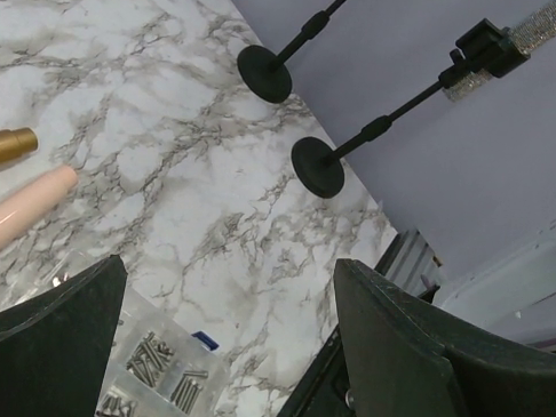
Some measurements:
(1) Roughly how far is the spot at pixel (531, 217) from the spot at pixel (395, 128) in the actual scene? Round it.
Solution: 27 cm
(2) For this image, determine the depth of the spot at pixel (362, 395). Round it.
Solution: 12 cm
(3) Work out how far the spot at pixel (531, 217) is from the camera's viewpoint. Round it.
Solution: 76 cm
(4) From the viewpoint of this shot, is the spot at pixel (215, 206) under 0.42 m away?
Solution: No
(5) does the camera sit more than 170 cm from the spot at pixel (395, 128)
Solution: No
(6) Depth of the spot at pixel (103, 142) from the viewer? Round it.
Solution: 51 cm
